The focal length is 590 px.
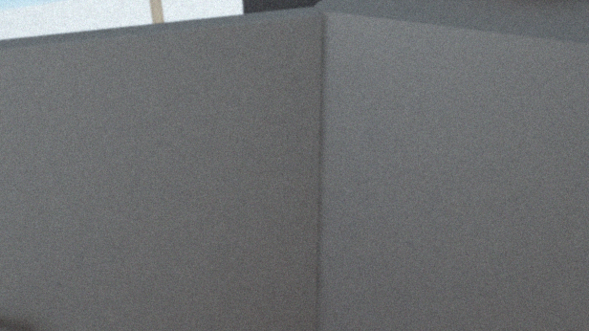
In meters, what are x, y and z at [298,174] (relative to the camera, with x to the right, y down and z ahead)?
(0.003, 0.006, 0.368)

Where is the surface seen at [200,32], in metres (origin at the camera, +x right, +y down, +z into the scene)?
(-0.047, -0.067, 0.301)

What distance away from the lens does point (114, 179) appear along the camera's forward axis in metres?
0.329

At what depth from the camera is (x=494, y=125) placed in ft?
1.050

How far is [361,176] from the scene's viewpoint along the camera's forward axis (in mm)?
368

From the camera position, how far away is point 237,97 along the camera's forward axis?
326 mm

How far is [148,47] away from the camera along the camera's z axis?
297 millimetres

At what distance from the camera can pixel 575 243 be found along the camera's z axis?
342 millimetres

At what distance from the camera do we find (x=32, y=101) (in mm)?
293

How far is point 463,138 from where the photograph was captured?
13.01 inches

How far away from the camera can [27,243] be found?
333 millimetres
